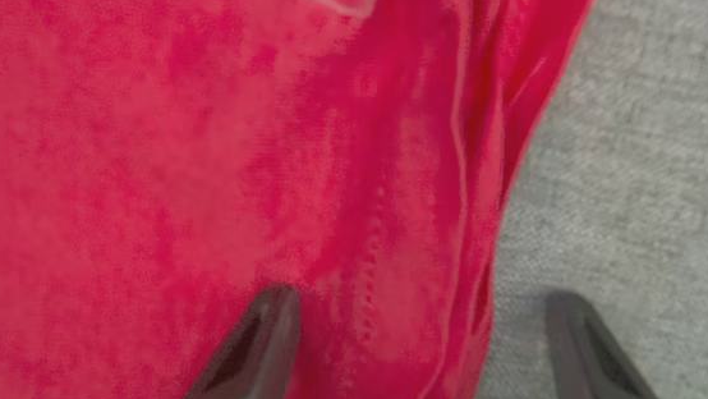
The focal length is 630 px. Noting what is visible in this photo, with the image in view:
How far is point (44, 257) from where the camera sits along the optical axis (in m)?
0.105

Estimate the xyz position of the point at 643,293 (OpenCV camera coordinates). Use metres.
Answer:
(0.042, 0.014, 0.089)

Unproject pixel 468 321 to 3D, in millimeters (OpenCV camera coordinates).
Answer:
(17, 18, 89)

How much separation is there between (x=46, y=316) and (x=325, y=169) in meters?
0.054

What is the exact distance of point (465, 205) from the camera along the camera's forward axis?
0.284 feet

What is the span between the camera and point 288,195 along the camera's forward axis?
0.095m

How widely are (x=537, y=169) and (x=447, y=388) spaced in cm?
3.5

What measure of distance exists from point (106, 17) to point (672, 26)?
8.1 centimetres

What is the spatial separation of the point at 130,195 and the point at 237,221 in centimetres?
1.8

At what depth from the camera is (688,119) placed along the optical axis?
0.280ft

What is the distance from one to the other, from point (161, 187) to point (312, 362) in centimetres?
3.6

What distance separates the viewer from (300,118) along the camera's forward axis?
9.3 cm

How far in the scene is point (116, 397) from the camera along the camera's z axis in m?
0.105

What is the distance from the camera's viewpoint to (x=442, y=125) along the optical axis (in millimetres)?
86

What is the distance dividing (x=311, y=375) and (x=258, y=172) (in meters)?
0.032

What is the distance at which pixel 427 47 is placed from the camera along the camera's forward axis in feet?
0.281

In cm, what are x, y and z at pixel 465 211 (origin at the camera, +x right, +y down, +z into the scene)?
(1.6, 0.2, 8.7)

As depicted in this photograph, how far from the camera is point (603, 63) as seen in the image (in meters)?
0.087
